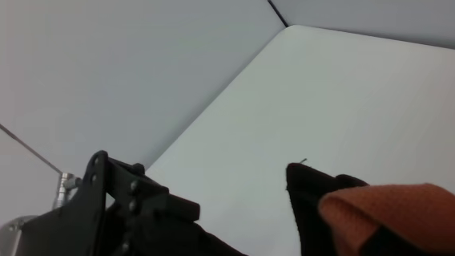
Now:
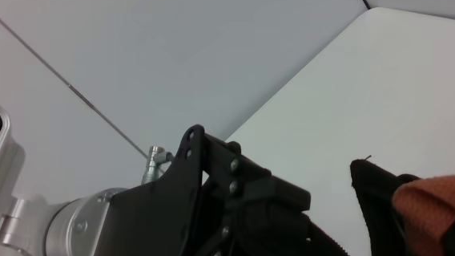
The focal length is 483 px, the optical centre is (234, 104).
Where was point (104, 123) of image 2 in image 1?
[24, 153]
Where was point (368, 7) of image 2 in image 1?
[286, 25]
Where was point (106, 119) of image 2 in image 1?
[26, 149]
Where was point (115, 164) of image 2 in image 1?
[39, 194]
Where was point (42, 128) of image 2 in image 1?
out of view
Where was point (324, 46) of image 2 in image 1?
[245, 64]
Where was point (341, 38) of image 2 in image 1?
[260, 56]
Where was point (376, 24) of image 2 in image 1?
[290, 42]
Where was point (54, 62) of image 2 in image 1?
out of view
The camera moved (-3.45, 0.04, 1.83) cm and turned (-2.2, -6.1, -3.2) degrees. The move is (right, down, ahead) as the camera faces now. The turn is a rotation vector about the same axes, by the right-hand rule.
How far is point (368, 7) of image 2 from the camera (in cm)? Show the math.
Match in image 1: (286, 25)
Lens distortion: small
Without the rotation = (286, 25) rotated by (2.2, 6.1, 3.2) degrees = (344, 9)
Disparity in x = 344 - 368 = -24 px
Pixels from centre = 344 - 234 = 110 px
Depth = (focal length · move right - pixels from centre · move ahead) / disparity = (483 · (-3.45) - 110 · 1.83) / (-24) = (-1666.35 - 201.3) / (-24) = -1867.65 / (-24) = 77.8 cm
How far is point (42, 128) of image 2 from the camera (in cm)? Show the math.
Match in image 1: out of view, so can't triangulate
Depth ≈ 64.3 cm
